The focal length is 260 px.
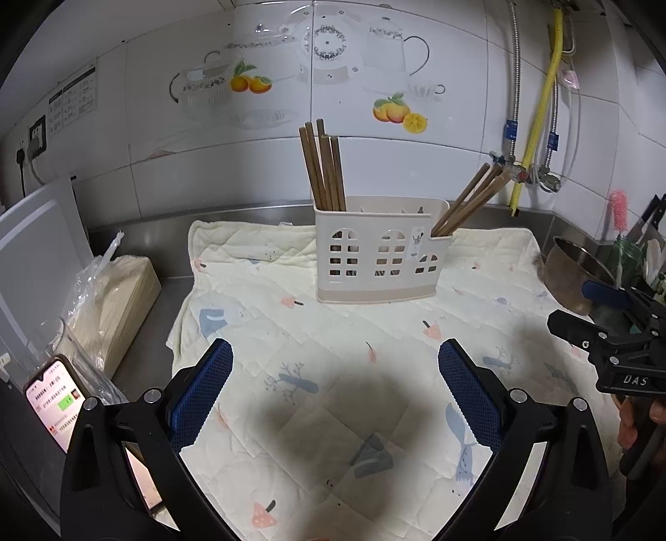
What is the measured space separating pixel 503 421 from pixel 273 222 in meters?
0.397

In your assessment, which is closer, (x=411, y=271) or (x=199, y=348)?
(x=199, y=348)

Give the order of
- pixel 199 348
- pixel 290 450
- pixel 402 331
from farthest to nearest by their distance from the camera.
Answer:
pixel 402 331 → pixel 199 348 → pixel 290 450

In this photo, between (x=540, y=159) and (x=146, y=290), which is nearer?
(x=146, y=290)

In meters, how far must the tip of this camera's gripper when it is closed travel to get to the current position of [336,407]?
0.152

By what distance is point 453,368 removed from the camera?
9.3cm

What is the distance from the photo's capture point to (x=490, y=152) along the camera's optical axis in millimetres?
410

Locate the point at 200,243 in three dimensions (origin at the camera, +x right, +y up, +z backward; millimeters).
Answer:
(-221, 42, -380)

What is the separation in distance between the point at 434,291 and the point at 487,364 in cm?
15.3

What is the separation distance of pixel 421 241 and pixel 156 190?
44.7 centimetres

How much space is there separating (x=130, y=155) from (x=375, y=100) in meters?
0.434

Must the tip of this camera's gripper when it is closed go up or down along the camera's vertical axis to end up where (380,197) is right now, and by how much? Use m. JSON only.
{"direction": "up", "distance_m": 0.137}

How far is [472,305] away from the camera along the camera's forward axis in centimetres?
37.3

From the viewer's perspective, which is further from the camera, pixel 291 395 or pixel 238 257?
pixel 238 257

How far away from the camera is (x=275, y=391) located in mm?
249

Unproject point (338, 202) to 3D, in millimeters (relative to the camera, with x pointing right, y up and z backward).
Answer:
(3, 76, -289)

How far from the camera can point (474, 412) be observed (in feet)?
0.230

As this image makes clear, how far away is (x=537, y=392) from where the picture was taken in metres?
0.222

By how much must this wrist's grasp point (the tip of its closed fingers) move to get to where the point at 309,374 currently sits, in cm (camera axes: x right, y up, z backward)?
(-2.9, -8.5, -14.0)

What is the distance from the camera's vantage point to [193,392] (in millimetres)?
71

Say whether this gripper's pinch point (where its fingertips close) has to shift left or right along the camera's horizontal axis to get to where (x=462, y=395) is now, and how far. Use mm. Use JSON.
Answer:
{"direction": "right", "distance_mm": 49}

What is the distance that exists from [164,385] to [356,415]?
234 mm

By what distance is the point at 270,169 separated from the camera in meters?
0.386

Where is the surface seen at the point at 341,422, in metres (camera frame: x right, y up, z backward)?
(0.007, -0.153, -0.223)

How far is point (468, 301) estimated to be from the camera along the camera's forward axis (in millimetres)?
382

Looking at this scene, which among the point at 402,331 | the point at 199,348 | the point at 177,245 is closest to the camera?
the point at 199,348

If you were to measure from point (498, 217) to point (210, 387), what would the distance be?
0.583 meters
